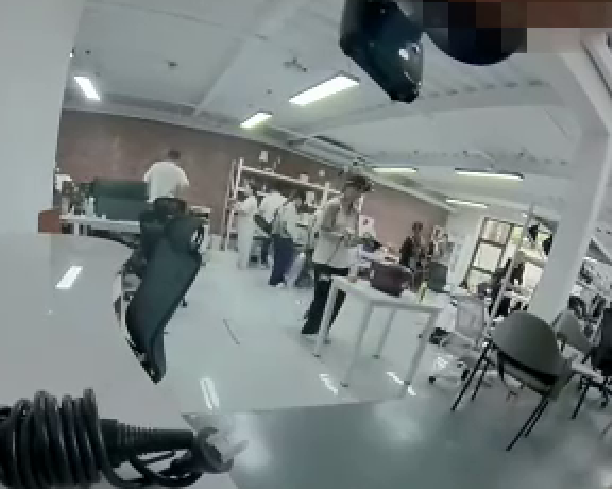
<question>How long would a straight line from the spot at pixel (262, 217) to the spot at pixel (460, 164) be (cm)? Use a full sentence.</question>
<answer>Measured in 3D, the distance from the spot at pixel (262, 217) to the spot at pixel (460, 164) is 304.8cm.</answer>
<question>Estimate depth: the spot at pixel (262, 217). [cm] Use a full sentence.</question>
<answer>The spot at pixel (262, 217) has a depth from the camera of 487.6cm.</answer>
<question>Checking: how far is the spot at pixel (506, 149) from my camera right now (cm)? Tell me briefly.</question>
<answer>The spot at pixel (506, 149) is at a depth of 421.7cm.</answer>
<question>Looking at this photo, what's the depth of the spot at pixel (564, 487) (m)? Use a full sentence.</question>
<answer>From where the picture was taken, the spot at pixel (564, 487) is about 1.244m away.</answer>
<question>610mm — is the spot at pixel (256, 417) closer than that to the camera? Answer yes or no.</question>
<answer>No.</answer>
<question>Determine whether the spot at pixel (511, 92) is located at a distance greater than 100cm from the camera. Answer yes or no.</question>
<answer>Yes.</answer>
